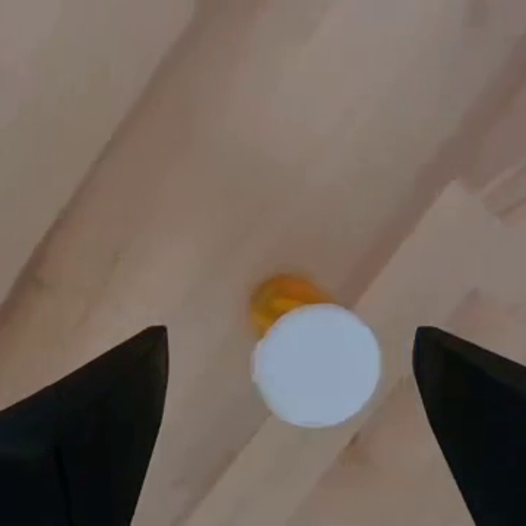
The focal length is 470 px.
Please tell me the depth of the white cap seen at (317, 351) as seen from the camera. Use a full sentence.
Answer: In this image, the depth of the white cap seen at (317, 351) is roughly 0.168 m.
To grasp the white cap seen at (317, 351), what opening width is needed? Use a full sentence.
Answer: Side to side, the width of the white cap seen at (317, 351) is about 0.046 m.
